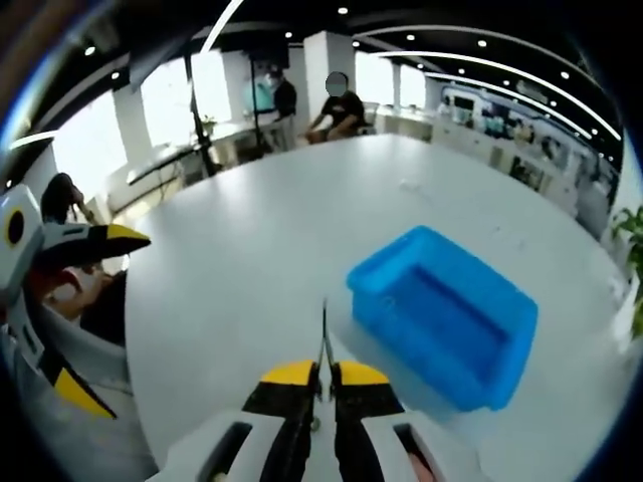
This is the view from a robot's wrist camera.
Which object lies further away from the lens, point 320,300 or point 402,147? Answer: point 402,147
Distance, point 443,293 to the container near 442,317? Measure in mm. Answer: about 32 mm
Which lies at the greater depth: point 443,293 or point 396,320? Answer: point 443,293
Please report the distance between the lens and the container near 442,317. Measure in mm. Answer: about 192 mm
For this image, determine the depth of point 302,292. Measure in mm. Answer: about 233 mm
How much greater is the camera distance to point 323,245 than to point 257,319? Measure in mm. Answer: about 84 mm
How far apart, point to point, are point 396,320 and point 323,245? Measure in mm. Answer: about 168 mm
